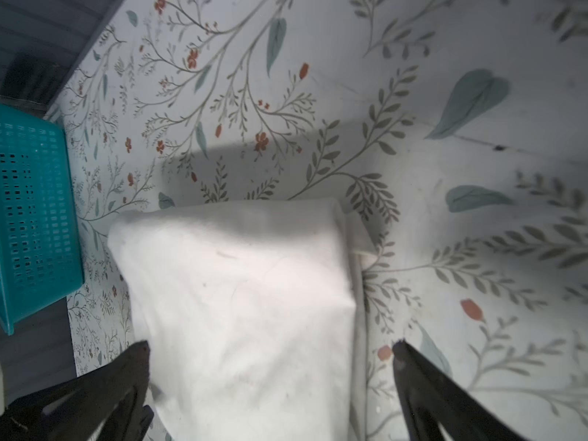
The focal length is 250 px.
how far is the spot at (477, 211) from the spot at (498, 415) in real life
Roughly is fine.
3 inches
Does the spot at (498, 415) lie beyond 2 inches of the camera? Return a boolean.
true
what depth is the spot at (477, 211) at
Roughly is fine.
5 inches
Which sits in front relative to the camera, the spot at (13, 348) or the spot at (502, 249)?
the spot at (502, 249)
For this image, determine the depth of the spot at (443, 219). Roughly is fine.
5 inches
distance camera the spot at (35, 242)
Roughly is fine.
14 inches
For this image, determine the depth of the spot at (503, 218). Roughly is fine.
4 inches
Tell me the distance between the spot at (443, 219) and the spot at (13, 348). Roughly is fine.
32 inches
